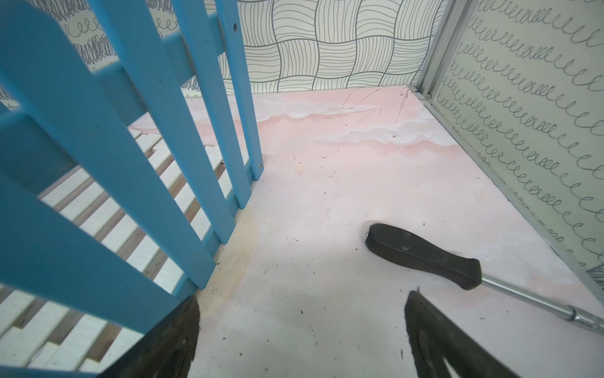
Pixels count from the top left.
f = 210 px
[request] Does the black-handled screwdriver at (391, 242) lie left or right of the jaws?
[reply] The black-handled screwdriver at (391, 242)? right.
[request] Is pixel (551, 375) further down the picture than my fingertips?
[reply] Yes.
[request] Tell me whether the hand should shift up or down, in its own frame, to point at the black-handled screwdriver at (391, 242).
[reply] Move the gripper down.
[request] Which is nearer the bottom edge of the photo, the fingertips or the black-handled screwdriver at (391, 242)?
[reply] The fingertips are closer to the bottom edge than the black-handled screwdriver at (391, 242).
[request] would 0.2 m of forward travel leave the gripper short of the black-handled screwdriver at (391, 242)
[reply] no
